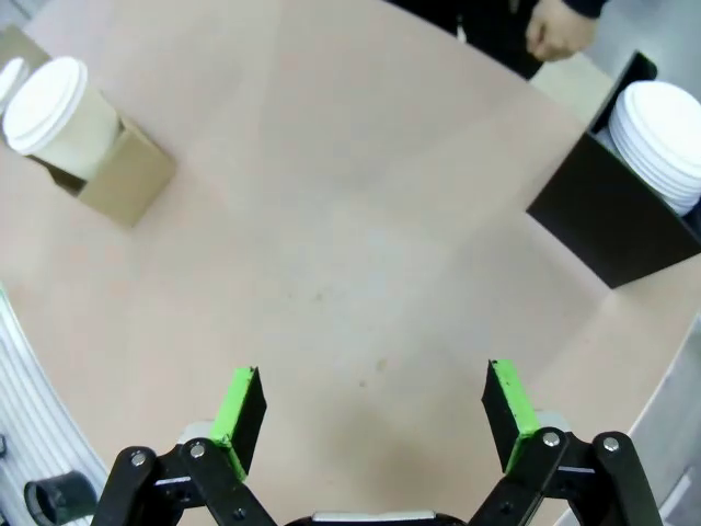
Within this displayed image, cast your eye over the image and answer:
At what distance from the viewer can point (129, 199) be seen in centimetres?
35.3

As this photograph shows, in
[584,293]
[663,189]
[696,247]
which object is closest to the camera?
[696,247]

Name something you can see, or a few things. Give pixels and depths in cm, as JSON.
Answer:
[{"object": "carrier", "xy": [115, 175], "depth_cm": 31.9}, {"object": "cup", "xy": [55, 111], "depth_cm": 22.7}]

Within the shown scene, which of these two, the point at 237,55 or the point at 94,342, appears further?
the point at 237,55

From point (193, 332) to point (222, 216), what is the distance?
0.373 feet

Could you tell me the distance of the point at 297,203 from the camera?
36.1 cm

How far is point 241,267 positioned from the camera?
355 millimetres

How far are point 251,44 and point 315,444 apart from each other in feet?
1.43

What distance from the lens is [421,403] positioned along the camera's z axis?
31.3 centimetres

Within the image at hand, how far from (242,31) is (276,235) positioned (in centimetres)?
28.0

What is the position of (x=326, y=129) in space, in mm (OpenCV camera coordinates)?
(-24, -138, 373)

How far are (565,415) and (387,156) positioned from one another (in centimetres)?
28.4

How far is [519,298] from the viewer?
319 millimetres

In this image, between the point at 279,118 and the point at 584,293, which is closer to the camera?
the point at 584,293

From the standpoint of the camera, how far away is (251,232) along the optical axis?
361 mm

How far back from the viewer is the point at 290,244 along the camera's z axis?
354mm

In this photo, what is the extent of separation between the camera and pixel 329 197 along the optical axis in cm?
35.8

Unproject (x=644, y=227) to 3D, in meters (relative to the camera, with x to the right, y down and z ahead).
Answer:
(0.196, -0.029, 0.214)
